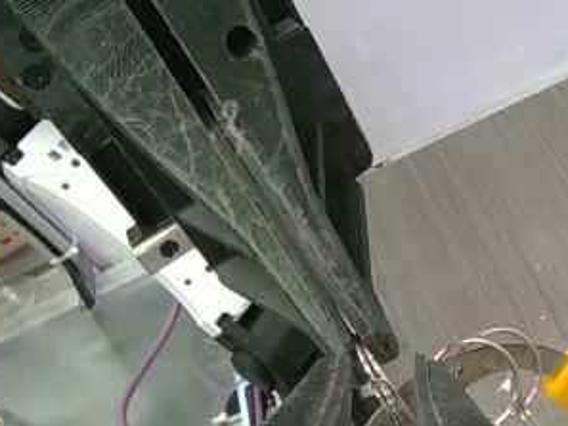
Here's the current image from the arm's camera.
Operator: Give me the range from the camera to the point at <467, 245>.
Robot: 27.8 in
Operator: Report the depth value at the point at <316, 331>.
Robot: 6.8 in
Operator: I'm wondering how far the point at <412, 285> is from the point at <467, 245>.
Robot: 2.6 in
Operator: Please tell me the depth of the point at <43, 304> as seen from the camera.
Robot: 37.4 in
